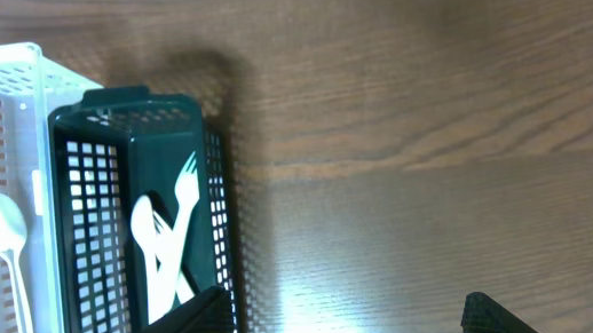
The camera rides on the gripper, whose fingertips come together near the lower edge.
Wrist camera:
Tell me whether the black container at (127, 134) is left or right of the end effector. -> left
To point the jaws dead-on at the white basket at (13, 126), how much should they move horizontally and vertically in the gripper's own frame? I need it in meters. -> 0.338 meters to the left, 0.032 meters down
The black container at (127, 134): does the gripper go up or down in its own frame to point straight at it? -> down
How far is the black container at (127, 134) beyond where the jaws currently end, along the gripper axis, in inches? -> 10.8 inches
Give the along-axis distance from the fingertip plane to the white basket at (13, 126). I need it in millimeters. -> 289 millimeters
